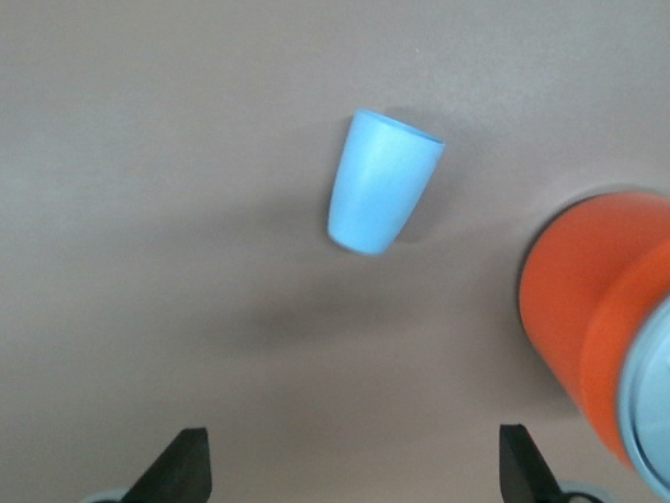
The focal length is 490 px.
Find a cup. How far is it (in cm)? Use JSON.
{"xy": [384, 182], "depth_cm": 38.0}
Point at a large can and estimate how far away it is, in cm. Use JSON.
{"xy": [641, 316], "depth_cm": 26.6}
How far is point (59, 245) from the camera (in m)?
0.46
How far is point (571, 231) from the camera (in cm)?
39.0
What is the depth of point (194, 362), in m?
0.49
